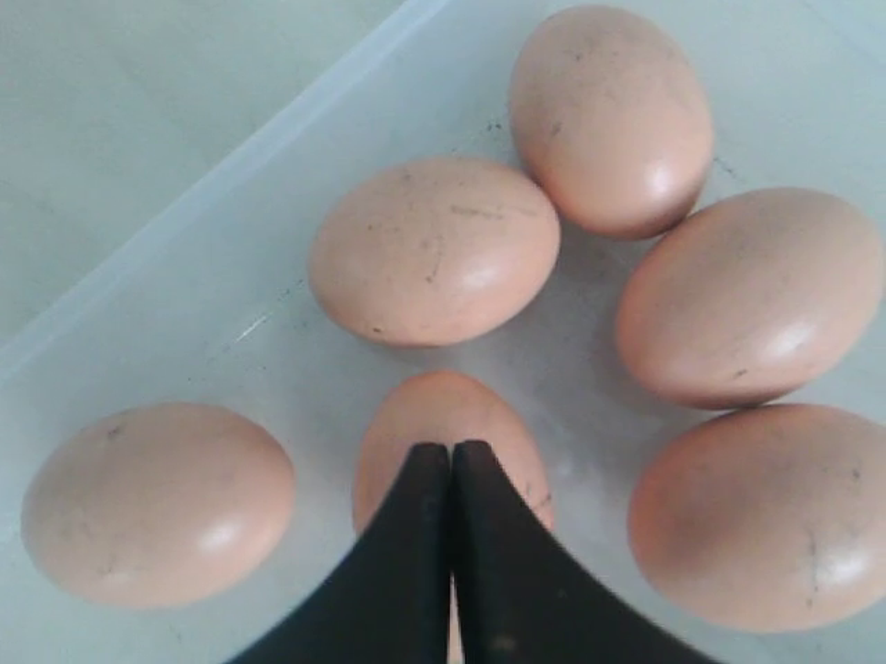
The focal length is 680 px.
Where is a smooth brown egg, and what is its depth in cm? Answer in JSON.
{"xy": [757, 519], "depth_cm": 12.2}
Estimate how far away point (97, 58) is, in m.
0.20
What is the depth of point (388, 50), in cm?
19.5
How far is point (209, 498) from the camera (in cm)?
13.4
